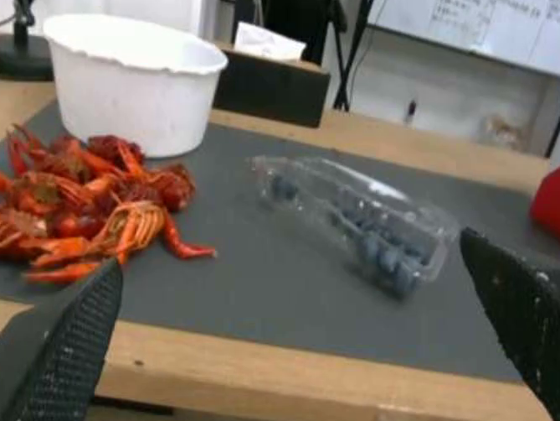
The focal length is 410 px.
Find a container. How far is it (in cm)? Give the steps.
Location: (134, 80)
Edges: (52, 64), (210, 104)
Size in the image = sqrt((210 - 52)^2 + (104 - 64)^2) = 163 px
Actual size ≈ 18.7 cm
Depth = focal length * actual size / size in the image = 410 * 18.7 / 163 = 47.0 cm
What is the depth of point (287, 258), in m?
0.394
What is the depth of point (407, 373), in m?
0.305
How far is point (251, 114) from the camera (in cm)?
72.8
